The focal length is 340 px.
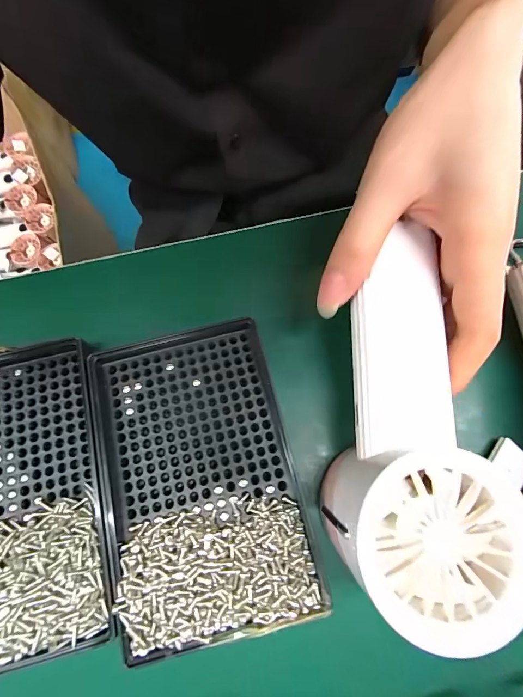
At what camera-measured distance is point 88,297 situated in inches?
9.05

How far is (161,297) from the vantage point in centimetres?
24.0

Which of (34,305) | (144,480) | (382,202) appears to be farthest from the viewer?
(34,305)

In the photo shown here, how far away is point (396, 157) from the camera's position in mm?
134

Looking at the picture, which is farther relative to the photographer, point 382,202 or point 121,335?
point 121,335

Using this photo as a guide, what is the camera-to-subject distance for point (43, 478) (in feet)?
0.535

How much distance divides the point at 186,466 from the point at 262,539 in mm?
48

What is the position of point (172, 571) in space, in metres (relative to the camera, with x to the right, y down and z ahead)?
(-0.038, 0.095, 0.145)

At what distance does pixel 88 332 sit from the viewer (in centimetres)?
23.1

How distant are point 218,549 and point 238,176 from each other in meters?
0.280

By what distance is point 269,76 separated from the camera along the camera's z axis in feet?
0.743

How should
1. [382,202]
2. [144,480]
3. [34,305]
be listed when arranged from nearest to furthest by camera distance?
[382,202] < [144,480] < [34,305]

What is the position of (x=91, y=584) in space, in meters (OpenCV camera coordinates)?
(-0.072, 0.099, 0.143)

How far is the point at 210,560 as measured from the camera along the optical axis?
146mm

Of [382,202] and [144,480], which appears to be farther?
[144,480]

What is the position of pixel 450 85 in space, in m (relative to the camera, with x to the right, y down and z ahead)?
(0.073, -0.102, 0.132)

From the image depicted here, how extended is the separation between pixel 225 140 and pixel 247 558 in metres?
0.275

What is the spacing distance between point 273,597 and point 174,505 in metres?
0.058

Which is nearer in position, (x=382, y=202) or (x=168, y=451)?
(x=382, y=202)

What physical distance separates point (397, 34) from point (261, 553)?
0.985 feet

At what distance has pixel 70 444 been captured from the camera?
0.551ft

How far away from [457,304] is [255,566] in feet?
0.464

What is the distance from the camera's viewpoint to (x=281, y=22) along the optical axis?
19.7 centimetres
